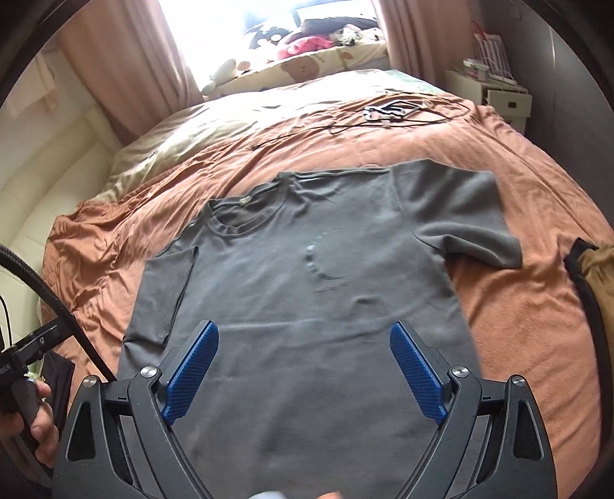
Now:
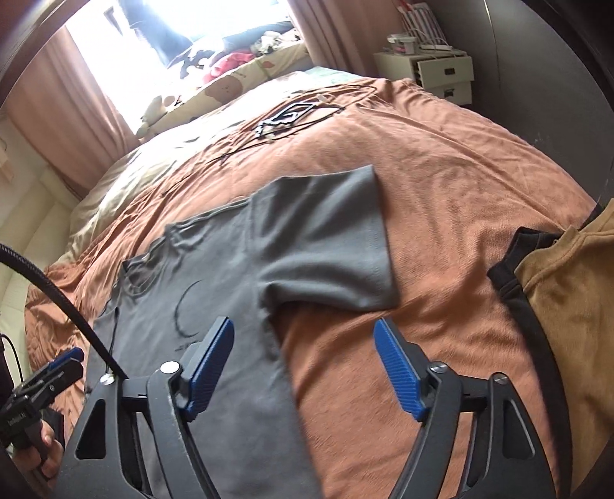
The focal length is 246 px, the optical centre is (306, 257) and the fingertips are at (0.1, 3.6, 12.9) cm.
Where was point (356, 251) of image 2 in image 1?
[491, 228]
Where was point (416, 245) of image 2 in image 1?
[523, 233]
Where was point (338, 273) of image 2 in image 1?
[485, 239]
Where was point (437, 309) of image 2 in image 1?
[541, 274]
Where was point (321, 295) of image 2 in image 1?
[480, 251]
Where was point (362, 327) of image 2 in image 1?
[504, 277]
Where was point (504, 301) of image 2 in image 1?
[571, 278]
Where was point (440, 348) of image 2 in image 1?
[544, 298]
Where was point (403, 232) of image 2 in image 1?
[514, 223]
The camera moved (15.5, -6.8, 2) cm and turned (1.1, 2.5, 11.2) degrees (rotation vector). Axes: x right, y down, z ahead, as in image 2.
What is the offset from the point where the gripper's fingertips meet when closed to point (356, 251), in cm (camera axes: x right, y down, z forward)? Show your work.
In image 1: (491, 228)
Lens distortion: too large to triangulate
Estimated depth ≈ 22.9 cm
Right of the camera = (x − centre x) × depth ÷ focal length = (356 − 306) × 22.9 ÷ 246 = 4.7 cm
Down from the camera = (y − centre y) × depth ÷ focal length = (251 − 257) × 22.9 ÷ 246 = -0.6 cm
Offset = (right, down, depth) − fingertips = (4.7, -0.6, 22.9) − (0.1, 3.6, 12.9) = (4.6, -4.2, 10.0) cm
Is that point where the fingertips would close? no
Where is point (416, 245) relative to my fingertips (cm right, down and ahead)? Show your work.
In image 1: (523, 233)
Lens distortion: too large to triangulate
Estimated depth ≈ 22.4 cm
Right of the camera ≈ 10.9 cm
Down from the camera ≈ -1.3 cm
Offset = (right, down, depth) − fingertips = (10.9, -1.3, 22.4) − (0.1, 3.6, 12.9) = (10.8, -4.9, 9.5) cm
Is that point where the fingertips would close? no
